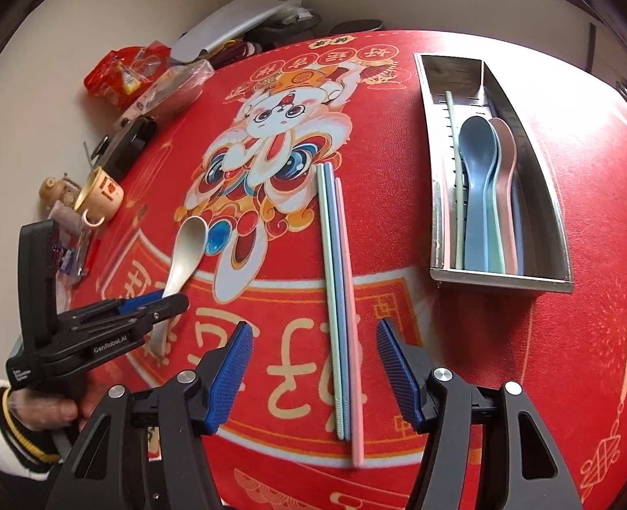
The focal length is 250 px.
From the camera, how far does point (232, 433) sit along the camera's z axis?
0.157 metres

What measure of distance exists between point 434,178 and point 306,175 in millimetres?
126

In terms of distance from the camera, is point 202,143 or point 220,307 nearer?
point 220,307

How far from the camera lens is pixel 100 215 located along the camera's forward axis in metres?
0.349

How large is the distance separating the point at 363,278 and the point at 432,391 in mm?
113

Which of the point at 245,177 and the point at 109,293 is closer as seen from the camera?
the point at 245,177

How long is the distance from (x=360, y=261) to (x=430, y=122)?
123 millimetres

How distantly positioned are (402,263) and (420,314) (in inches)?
1.50

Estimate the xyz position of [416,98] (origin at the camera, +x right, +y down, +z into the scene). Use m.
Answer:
(0.119, -0.182, 0.235)

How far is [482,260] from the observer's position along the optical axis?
134 mm

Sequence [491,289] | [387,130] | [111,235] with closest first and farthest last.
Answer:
[491,289], [387,130], [111,235]

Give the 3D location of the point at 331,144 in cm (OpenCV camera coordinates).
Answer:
(1.9, -11.3, 24.2)

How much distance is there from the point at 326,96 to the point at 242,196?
0.574ft

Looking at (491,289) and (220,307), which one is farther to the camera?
(220,307)

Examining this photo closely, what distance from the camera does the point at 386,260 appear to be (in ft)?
0.574

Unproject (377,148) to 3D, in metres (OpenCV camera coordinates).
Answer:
(0.060, -0.101, 0.220)

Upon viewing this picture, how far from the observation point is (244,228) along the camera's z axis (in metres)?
0.234

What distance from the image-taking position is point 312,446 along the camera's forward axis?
13.7 centimetres

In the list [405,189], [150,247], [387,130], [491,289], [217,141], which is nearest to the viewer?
[491,289]

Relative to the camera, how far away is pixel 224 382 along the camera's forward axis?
7.5 cm

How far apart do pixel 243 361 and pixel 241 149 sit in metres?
0.274

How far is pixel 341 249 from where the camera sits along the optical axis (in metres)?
0.185

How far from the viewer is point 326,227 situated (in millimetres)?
196
